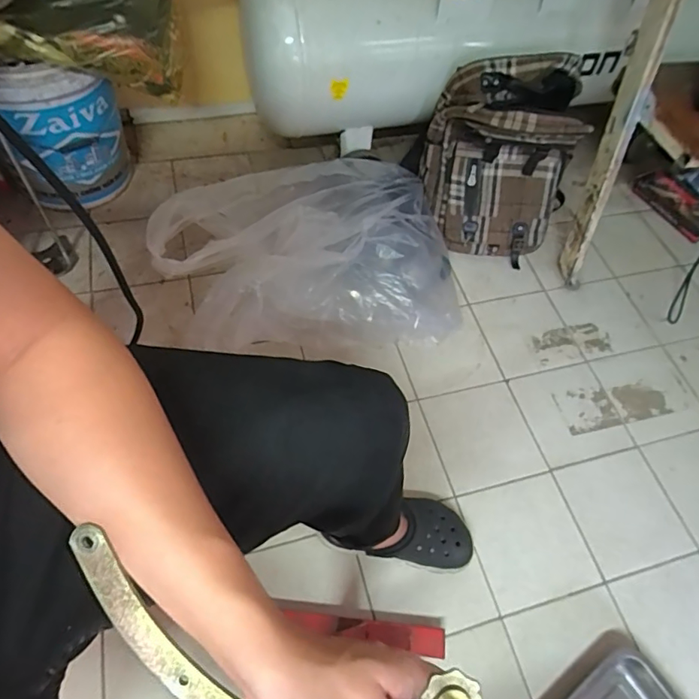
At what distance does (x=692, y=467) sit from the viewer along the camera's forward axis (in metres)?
0.916

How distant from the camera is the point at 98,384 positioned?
0.277 meters

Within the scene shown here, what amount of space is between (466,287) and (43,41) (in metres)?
0.884

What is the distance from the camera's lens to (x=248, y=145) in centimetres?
128.6

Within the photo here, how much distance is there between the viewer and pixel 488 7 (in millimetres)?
898

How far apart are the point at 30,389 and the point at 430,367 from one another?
809 mm

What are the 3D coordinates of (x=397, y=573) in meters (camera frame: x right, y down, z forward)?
(0.076, 0.358, 0.787)

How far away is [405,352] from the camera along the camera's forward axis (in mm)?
1011

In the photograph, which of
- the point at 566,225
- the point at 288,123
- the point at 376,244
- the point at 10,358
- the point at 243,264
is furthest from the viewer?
the point at 566,225

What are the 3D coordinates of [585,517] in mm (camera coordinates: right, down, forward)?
(411, 292, 855)

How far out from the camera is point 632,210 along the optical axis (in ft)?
4.139

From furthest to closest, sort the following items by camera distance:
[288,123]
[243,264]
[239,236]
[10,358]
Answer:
1. [288,123]
2. [239,236]
3. [243,264]
4. [10,358]

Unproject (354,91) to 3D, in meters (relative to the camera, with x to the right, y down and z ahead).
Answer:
(0.010, -0.530, 1.010)

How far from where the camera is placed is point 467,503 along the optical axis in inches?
34.21

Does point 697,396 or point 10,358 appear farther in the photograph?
point 697,396

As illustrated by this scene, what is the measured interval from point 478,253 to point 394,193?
0.256 metres

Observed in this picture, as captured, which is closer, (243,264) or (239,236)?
(243,264)

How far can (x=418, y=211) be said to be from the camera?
3.383ft

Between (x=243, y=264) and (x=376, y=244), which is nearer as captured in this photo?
(x=243, y=264)

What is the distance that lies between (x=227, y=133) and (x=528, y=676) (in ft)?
4.368

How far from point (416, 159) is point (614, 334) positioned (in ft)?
1.878

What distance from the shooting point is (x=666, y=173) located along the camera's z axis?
1244mm

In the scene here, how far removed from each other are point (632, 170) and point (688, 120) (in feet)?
1.752
